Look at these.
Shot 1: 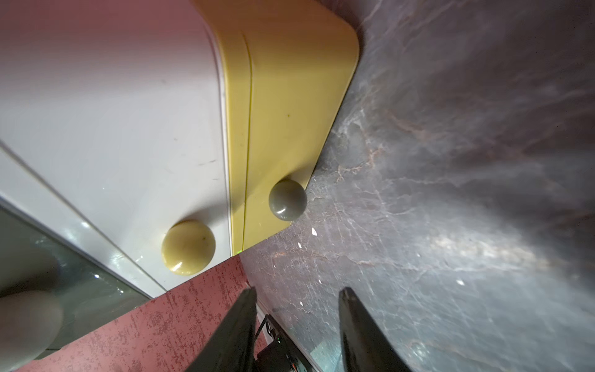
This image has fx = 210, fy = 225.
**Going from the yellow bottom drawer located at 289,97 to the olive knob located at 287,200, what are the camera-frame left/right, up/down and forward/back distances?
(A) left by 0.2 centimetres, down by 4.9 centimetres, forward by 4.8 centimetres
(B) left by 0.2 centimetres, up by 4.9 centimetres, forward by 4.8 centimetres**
(A) left by 0.2 centimetres, down by 4.9 centimetres, forward by 4.8 centimetres

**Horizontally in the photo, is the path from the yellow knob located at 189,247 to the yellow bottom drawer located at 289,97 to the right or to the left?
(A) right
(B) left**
(A) right

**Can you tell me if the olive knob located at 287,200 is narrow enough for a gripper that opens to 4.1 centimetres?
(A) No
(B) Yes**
(B) Yes

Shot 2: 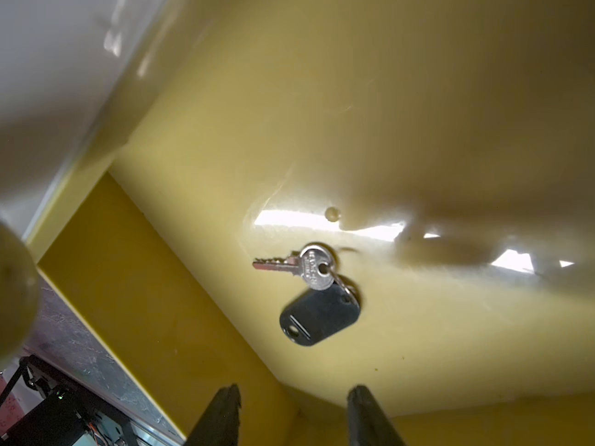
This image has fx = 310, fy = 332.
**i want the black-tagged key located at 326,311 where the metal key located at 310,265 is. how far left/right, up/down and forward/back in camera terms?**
left by 0.7 centimetres, up by 2.0 centimetres, back by 0.6 centimetres

